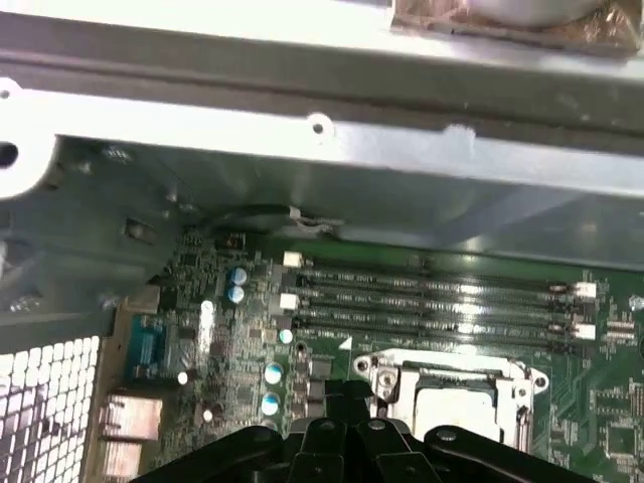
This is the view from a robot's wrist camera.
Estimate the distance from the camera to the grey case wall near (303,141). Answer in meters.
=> 0.065
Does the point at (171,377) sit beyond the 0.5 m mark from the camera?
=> no
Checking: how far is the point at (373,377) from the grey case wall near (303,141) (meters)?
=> 0.164
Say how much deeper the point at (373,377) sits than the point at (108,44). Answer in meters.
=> 0.139
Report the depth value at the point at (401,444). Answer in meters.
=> 0.103
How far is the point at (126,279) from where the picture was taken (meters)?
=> 0.141
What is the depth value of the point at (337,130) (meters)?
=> 0.065
